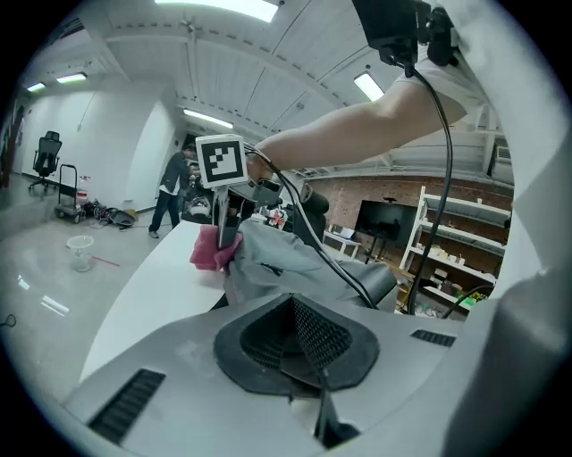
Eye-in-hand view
Prompt: In terms of distance from the camera, does the cloth at pixel (213, 251) exceed the spot at pixel (273, 221)? (Y/N)
Response: N.

Prompt: The cloth at pixel (213, 251) from the spot at pixel (273, 221), distance?
Response: About 2.44 meters.

Prompt: Depth of the spot at pixel (251, 124) from the viewer?
Response: About 2.86 meters.

Prompt: Which one is more distant from the lens: the spot at pixel (233, 131) or the spot at pixel (294, 112)?
Response: The spot at pixel (233, 131).

Prompt: Estimate the real-world distance between the spot at pixel (395, 235) and the spot at pixel (281, 161).
Response: About 2.75 meters.

Prompt: In terms of distance to the camera, which is greater: the spot at pixel (281, 161) or the spot at pixel (395, 235)?
Response: The spot at pixel (395, 235).

